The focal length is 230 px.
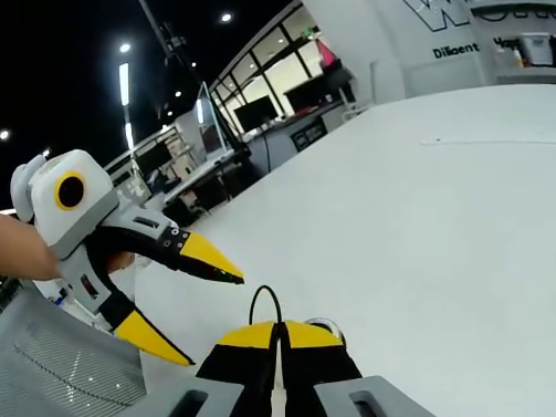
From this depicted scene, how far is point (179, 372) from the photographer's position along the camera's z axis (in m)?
0.182

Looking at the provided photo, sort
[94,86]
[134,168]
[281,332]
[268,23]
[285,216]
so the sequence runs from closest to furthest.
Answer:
[281,332]
[285,216]
[94,86]
[268,23]
[134,168]

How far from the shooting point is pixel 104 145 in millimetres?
3645

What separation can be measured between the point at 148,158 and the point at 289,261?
11.539ft

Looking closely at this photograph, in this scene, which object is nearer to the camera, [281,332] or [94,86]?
[281,332]

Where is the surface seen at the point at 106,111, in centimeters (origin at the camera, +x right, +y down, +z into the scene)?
(-281.6, -158.0, 282.6)

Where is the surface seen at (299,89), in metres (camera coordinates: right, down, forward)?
(0.282, -1.608, 2.852)

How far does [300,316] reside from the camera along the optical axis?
195mm

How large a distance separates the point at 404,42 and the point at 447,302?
226.1 centimetres

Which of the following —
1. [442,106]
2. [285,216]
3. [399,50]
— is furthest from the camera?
[399,50]

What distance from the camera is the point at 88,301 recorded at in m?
0.107

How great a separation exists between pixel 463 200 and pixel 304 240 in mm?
209

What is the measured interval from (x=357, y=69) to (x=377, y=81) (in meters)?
0.343

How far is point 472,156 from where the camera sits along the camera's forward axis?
0.261m

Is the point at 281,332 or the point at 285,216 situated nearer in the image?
the point at 281,332

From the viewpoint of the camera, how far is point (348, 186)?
377 millimetres

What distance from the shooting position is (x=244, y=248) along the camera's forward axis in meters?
0.358

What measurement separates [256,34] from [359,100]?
2.308m

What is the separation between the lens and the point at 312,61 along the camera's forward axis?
2.972 metres

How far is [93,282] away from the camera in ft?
0.378

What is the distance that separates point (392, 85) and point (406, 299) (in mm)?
2067

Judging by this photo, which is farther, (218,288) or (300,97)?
(300,97)

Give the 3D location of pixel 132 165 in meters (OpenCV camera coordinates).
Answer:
(-3.132, -0.911, 4.256)
